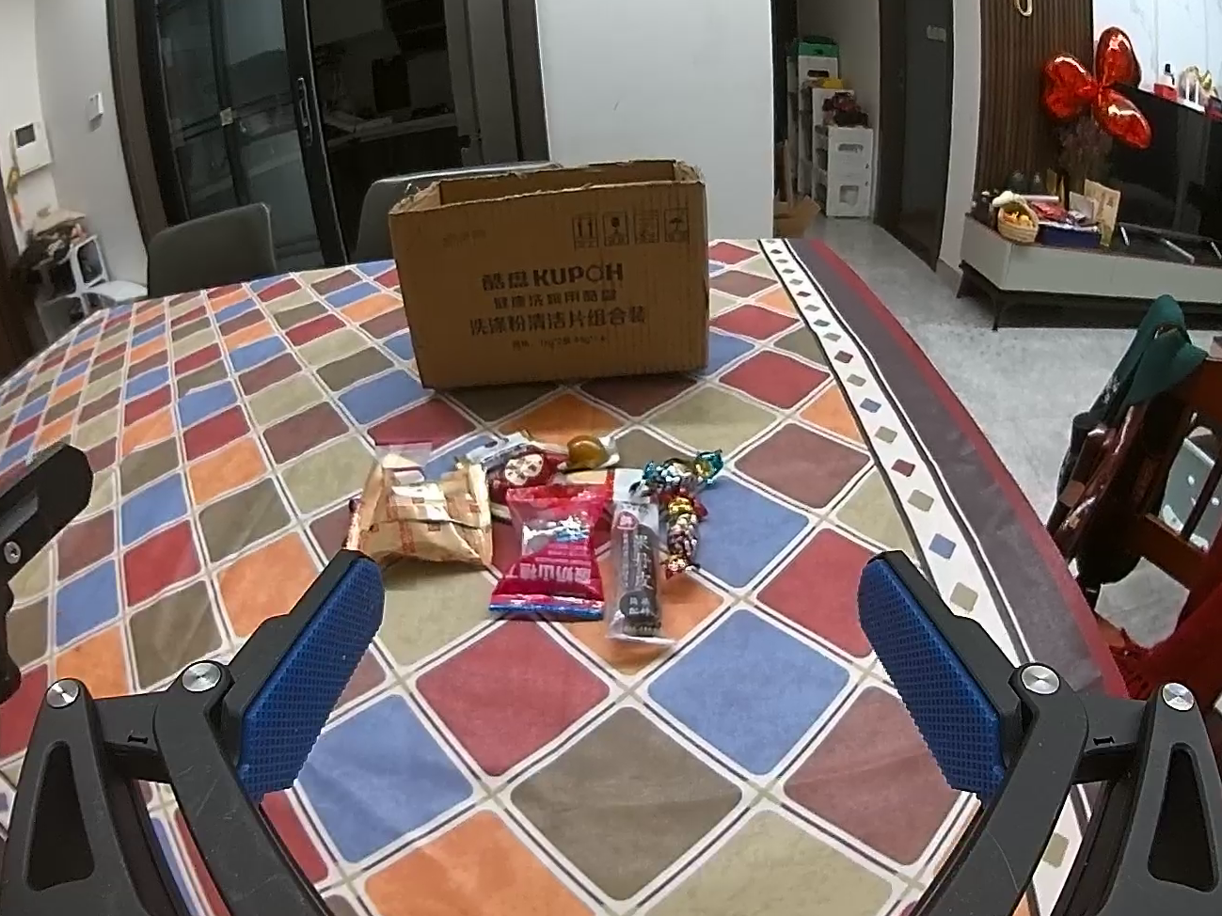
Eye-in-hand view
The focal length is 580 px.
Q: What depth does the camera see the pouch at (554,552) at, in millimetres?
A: Around 278mm
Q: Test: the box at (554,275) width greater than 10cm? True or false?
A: True
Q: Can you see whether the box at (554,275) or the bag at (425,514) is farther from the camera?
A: The box
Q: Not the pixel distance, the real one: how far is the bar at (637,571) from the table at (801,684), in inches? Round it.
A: Around 4in
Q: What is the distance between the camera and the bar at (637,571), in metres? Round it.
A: Around 0.27m
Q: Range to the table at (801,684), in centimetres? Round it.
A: Around 22cm
